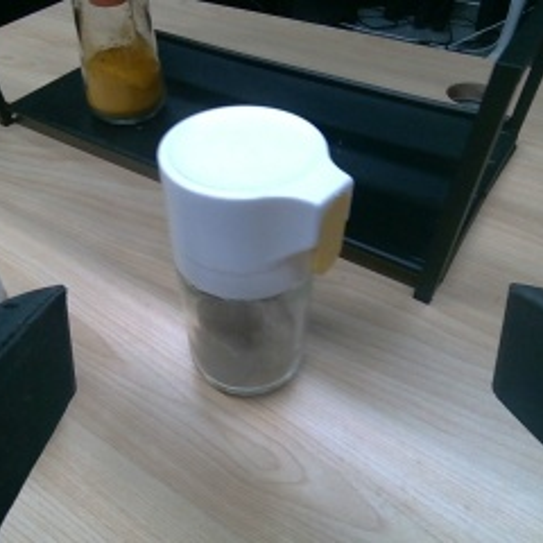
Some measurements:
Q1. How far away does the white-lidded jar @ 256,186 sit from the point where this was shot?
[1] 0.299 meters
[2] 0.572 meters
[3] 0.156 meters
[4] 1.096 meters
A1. [3]

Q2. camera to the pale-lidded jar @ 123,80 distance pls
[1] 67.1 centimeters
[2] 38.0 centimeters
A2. [2]

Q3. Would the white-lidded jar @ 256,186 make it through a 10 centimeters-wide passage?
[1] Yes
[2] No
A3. [1]

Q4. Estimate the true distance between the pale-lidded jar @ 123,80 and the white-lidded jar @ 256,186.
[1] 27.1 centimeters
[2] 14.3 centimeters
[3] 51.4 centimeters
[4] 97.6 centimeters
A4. [1]

